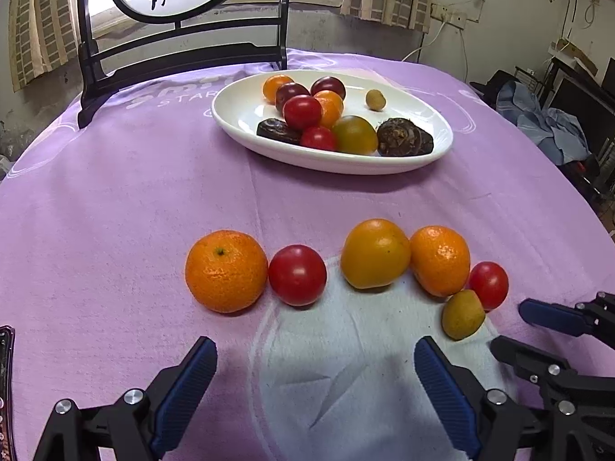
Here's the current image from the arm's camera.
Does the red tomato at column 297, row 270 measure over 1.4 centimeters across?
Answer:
Yes
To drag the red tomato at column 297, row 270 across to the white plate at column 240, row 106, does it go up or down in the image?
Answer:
Up
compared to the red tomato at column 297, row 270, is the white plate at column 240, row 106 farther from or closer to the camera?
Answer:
Farther
